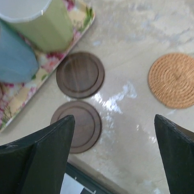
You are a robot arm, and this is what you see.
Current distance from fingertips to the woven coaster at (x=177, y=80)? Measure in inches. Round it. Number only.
7
